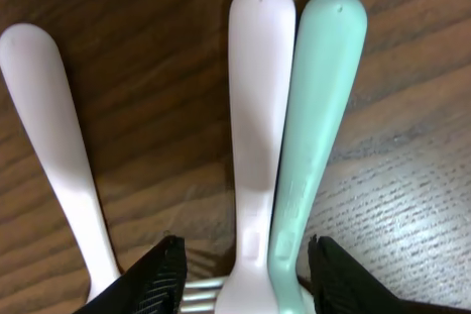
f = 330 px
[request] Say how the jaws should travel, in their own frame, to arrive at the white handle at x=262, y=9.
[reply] right by 0.7 centimetres / up by 6.3 centimetres / forward by 4.1 centimetres
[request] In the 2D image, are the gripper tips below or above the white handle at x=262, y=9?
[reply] below
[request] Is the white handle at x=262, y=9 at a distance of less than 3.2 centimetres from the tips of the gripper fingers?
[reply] no
